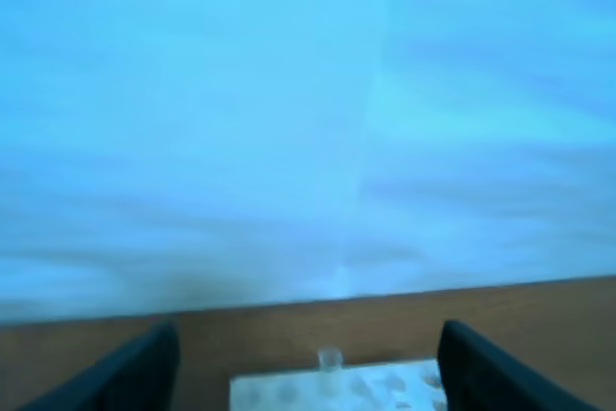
Sideways move to line up with the rack at (342,392), please.
2.1 centimeters to the right.
on the wrist cam picture how far up or down is the rack at (342,392) from where the fingers aim
18.4 centimeters down.
